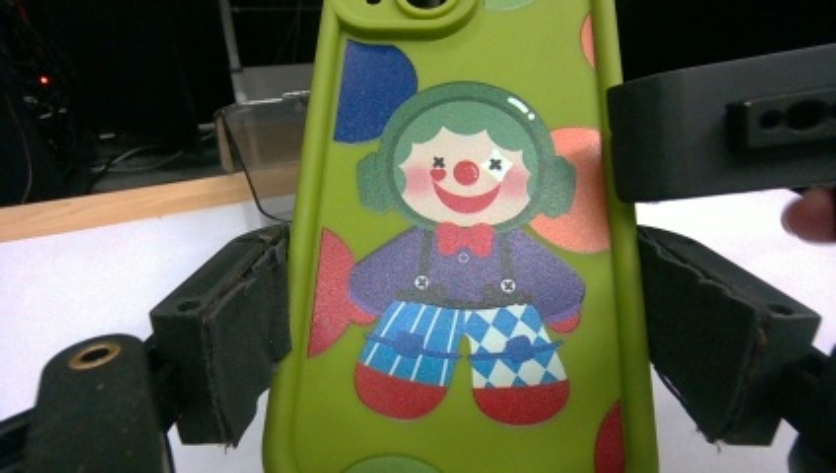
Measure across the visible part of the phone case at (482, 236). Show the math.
Actual size ≈ 7.5 cm
Endpoints: (292, 236), (633, 236)
Size in pixels = 633 − 292 = 341 px
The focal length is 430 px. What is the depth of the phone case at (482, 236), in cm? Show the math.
Depth = focal length × actual size / size in pixels = 430 × 7.5 / 341 = 9.5 cm
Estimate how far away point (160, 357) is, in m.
0.065
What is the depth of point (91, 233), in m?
0.334
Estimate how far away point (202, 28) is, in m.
1.424
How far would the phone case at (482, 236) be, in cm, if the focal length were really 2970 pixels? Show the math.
Depth = focal length × actual size / size in pixels = 2970 × 7.5 / 341 = 65.3 cm
